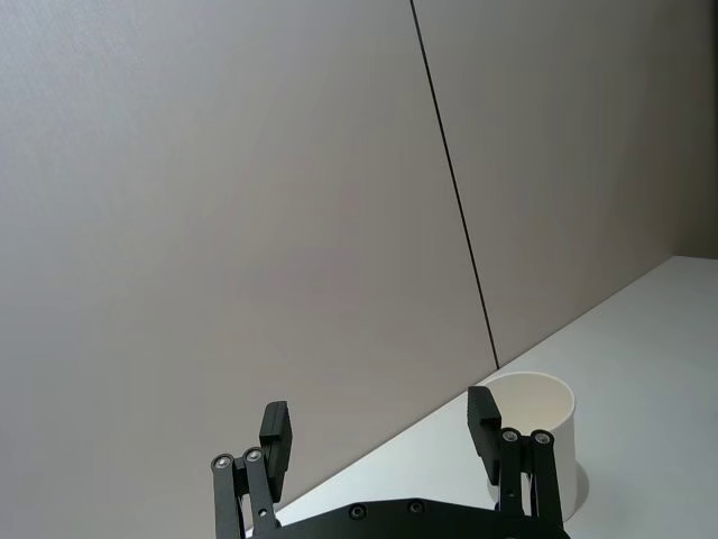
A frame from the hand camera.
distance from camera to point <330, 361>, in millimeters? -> ~497 mm.
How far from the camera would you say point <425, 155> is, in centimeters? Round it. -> ~52 cm.
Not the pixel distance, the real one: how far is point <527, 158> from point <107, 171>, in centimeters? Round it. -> ~49 cm.
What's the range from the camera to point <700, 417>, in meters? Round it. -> ~0.44 m.
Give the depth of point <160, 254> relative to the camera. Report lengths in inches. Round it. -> ~16 in.
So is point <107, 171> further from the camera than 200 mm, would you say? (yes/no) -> Yes.
